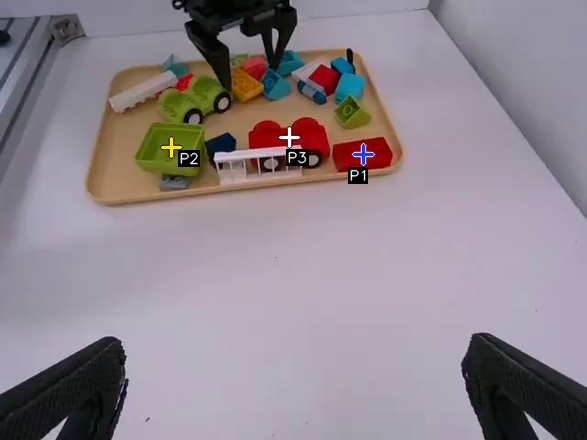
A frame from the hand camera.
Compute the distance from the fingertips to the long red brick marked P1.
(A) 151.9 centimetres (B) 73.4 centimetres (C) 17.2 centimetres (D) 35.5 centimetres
D
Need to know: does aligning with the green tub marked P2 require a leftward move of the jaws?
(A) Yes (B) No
A
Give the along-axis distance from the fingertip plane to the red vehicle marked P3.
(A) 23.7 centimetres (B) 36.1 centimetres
B
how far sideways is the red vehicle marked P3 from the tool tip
0.9 centimetres to the left
